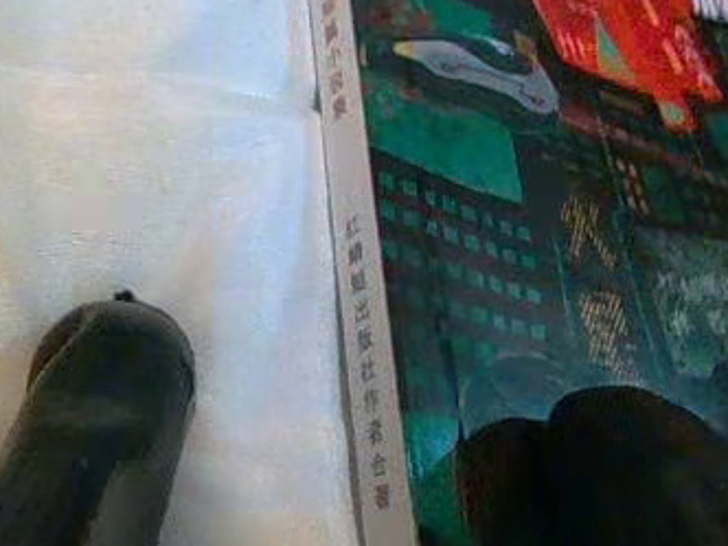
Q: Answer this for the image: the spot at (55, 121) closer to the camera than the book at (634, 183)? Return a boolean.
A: true
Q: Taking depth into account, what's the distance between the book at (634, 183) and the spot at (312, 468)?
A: The book at (634, 183) and the spot at (312, 468) sit about 6.7cm from each other.
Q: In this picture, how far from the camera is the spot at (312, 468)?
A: The picture puts the spot at (312, 468) at a depth of 10.3cm.
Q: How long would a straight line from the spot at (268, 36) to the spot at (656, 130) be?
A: The Euclidean distance from the spot at (268, 36) to the spot at (656, 130) measures 6.1cm.
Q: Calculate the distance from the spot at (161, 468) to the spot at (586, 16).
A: In the real scene, the spot at (161, 468) and the spot at (586, 16) are separated by 9.9cm, point to point.
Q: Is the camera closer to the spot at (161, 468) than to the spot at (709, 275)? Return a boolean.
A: true
